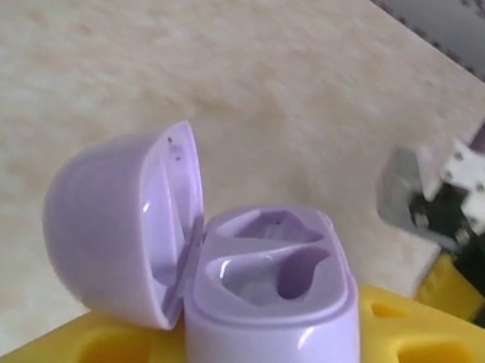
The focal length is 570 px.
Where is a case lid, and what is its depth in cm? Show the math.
Pixel: (125, 204)
Opposite edges: (123, 138), (123, 320)
Apparent size = 320 − 138 = 182 px
Actual size ≈ 2.1 cm
Distance from the camera = focal length × actual size ÷ apparent size = 570 × 2.1 ÷ 182 = 6.6 cm
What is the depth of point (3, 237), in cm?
37.5
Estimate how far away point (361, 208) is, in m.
0.497
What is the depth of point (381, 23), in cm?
73.3
